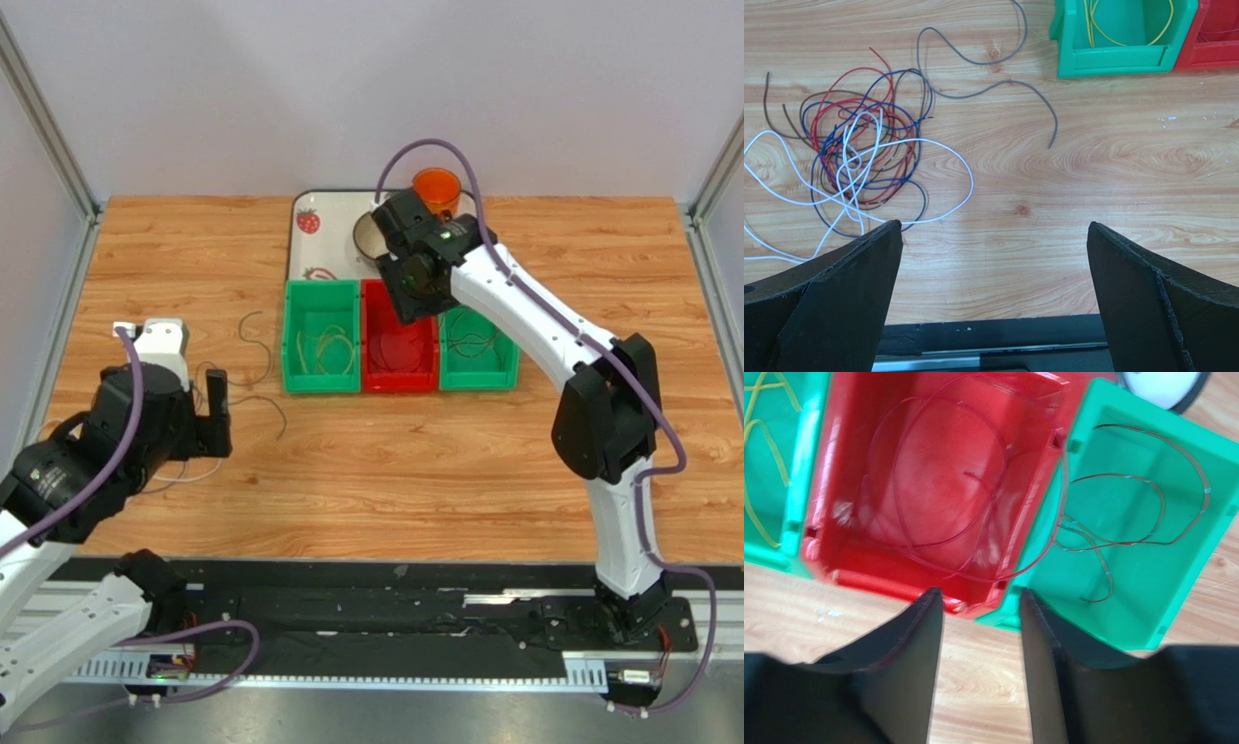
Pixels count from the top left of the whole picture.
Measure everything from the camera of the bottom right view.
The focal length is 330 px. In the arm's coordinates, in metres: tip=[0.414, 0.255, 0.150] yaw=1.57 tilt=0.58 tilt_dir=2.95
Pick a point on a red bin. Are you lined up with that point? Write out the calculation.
Red bin: pixel (895, 575)
Going straight down, the gripper lands at: (961, 529)
Error right in the image: about -0.051 m
Error up in the image: about -0.024 m
Image right, in the arm's axes = (cos(yaw), sin(yaw)) = (cos(1.57), sin(1.57)) = (0.001, 1.000)
Image up, in the arm's axes = (-sin(yaw), cos(yaw)) = (-1.000, 0.001)
Move = error right * image right + error up * image up = -0.051 * (0.001, 1.000) + (-0.024) * (-1.000, 0.001) = (0.024, -0.051) m
New position = tip + move = (0.414, 0.255) + (0.024, -0.051) = (0.438, 0.204) m
Distance to move = sqrt(0.024^2 + (-0.051)^2) = 0.056 m
Lined up (within 0.02 m)? 0.056 >= 0.02, so no
